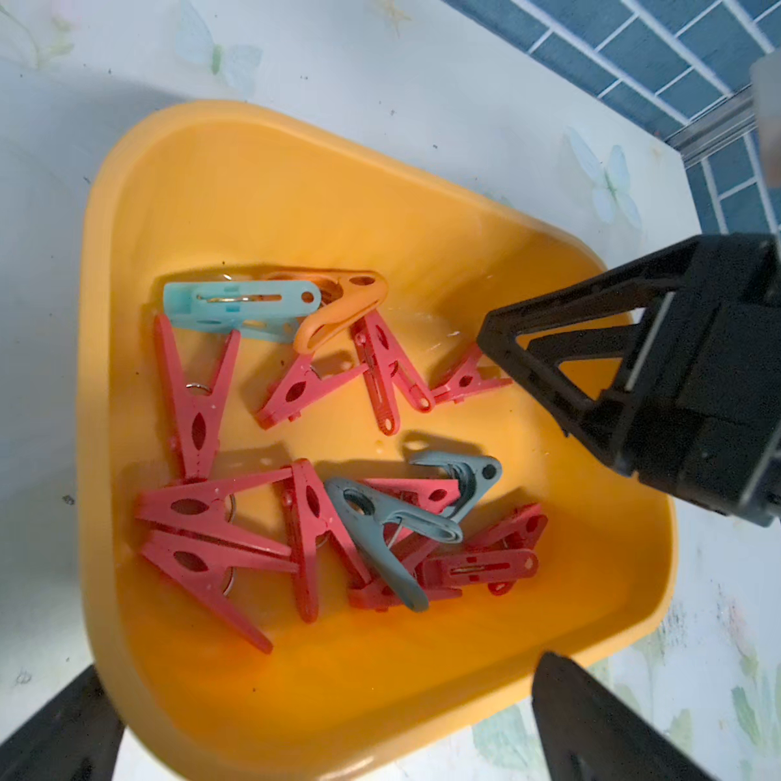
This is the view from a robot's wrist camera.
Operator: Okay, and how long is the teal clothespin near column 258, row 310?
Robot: 5.6 centimetres
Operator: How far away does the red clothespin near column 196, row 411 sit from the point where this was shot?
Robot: 15.3 centimetres
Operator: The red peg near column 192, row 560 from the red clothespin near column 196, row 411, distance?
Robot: 4.7 centimetres
